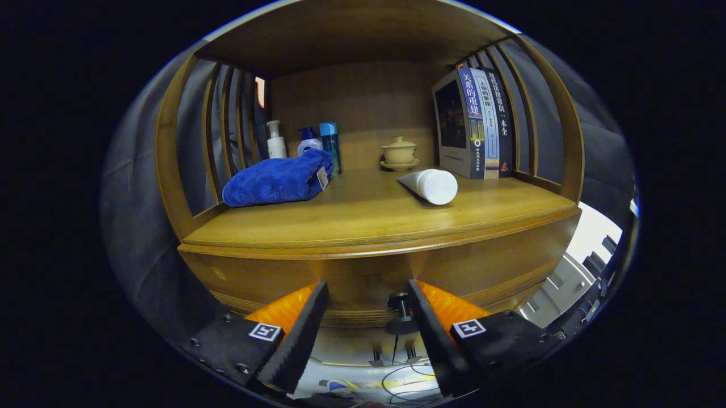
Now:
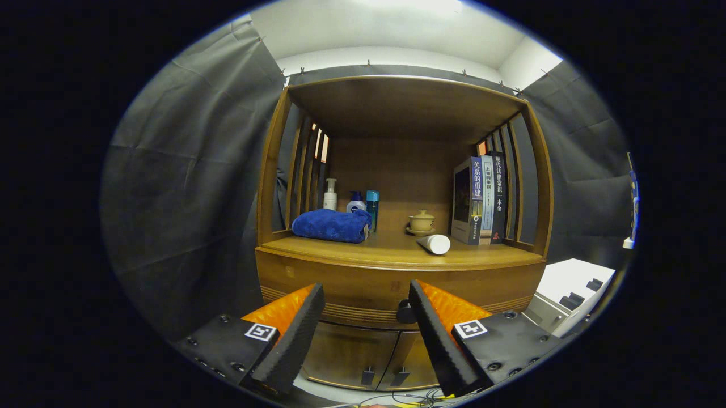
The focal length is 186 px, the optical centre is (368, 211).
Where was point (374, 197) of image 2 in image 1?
[331, 130]
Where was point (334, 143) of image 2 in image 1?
[272, 84]
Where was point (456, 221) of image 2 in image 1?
[446, 148]
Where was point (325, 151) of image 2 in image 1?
[261, 94]
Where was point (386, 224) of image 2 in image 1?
[353, 161]
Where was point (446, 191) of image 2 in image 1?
[425, 113]
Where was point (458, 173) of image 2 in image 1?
[439, 91]
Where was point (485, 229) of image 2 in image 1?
[490, 158]
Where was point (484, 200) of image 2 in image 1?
[485, 120]
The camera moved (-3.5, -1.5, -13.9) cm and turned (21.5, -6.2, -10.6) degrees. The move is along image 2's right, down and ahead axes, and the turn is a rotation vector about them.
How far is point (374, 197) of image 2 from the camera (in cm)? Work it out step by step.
In image 1: (331, 130)
Lens distortion: too large to triangulate
Estimated depth ~ 57.6 cm
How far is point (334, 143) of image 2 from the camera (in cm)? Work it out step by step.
In image 1: (272, 84)
Lens distortion: too large to triangulate
Estimated depth ~ 64.4 cm
